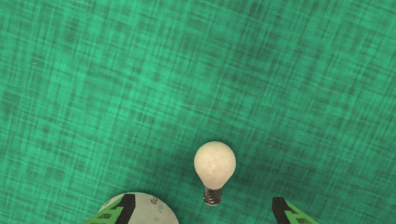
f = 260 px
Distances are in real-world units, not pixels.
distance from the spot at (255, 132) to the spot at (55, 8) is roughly eighteen centimetres
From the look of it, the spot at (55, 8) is nineteen centimetres from the camera.
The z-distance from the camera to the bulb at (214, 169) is eighteen centimetres.
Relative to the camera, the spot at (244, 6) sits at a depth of nineteen centimetres.
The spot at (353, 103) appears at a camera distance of twenty centimetres.
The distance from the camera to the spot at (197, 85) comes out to twenty centimetres.
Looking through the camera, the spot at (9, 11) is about twenty centimetres away.
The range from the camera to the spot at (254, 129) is twenty centimetres.
